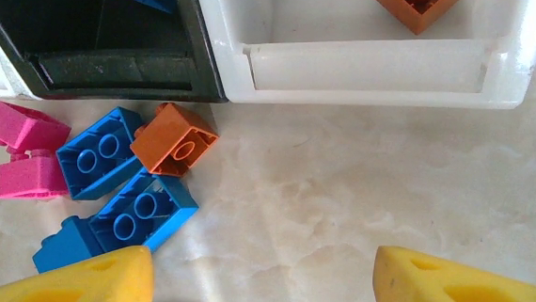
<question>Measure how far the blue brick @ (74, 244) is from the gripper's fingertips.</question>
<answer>About 13.3 centimetres from the blue brick @ (74, 244).</answer>
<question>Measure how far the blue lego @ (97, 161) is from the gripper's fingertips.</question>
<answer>About 14.1 centimetres from the blue lego @ (97, 161).</answer>
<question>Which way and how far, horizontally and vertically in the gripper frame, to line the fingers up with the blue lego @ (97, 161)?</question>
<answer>The in-plane displacement from the gripper axis to the blue lego @ (97, 161) amounts to 9.0 centimetres to the left and 3.2 centimetres down.</answer>
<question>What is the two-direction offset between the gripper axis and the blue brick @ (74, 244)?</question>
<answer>Shift 9.4 centimetres to the left and 6.1 centimetres down.</answer>
